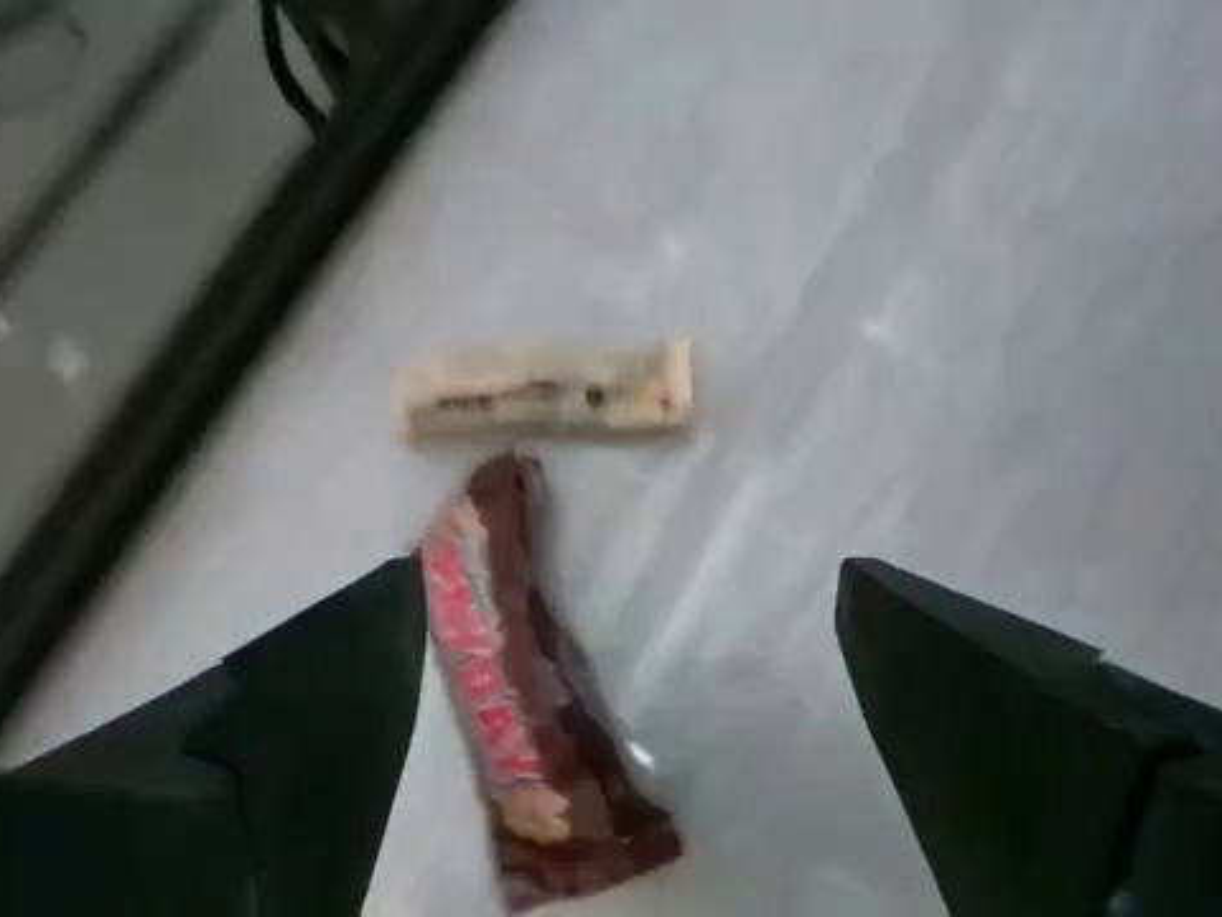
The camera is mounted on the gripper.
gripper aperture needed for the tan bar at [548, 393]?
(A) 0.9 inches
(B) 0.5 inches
A
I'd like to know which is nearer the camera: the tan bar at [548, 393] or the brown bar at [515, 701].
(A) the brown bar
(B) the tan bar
A
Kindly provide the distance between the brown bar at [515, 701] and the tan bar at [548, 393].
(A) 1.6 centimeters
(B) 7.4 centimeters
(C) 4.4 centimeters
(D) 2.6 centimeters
B
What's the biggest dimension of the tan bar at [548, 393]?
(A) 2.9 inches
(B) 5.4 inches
A
